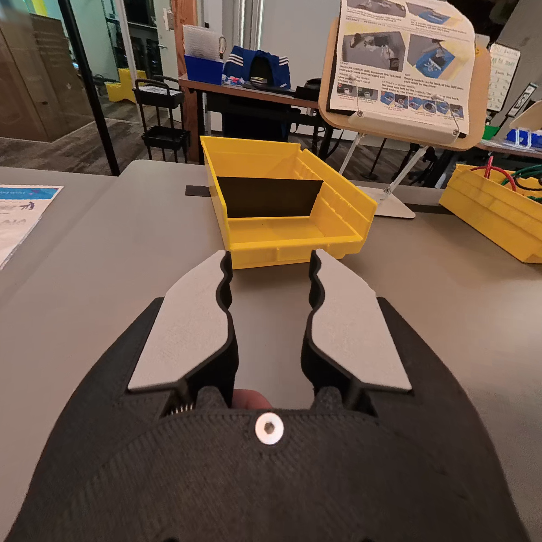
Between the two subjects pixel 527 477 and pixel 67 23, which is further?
pixel 67 23

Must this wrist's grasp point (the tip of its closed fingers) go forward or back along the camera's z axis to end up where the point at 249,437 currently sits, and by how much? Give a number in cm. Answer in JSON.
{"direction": "back", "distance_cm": 9.5}

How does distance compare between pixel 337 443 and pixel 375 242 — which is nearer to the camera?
pixel 337 443

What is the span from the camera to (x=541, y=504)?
0.583ft

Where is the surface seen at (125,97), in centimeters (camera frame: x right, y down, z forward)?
(-251.0, -299.3, 392.3)

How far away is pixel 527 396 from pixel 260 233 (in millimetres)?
386

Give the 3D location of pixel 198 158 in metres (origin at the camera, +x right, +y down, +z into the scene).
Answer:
(-0.820, -1.269, 2.565)

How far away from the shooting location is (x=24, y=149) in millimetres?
2152

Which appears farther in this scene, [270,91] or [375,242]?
[270,91]

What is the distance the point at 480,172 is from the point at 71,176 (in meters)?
1.036

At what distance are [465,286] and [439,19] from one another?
0.563 metres

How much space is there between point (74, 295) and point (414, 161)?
0.656m

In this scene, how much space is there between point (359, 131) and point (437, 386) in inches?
20.16

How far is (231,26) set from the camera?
10.374ft

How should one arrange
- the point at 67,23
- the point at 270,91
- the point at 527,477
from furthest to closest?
the point at 270,91 > the point at 67,23 > the point at 527,477

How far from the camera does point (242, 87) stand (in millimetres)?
1458

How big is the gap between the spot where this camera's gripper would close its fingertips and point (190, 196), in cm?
38.9

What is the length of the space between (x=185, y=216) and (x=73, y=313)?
0.228m

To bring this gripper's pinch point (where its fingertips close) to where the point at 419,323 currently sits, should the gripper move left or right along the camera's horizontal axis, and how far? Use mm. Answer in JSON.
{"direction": "right", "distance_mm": 195}

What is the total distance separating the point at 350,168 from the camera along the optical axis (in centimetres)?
332.4

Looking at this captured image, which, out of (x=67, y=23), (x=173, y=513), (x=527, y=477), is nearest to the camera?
(x=173, y=513)

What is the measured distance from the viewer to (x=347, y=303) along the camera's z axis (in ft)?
0.287

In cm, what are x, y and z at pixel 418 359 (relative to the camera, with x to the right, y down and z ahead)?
(4.4, 2.6, 6.7)

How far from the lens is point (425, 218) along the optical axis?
1.831ft

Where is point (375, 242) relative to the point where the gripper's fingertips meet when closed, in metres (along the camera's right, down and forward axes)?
(0.202, -0.044, 0.295)

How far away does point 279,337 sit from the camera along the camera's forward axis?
254 mm

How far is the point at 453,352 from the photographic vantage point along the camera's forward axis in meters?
0.272
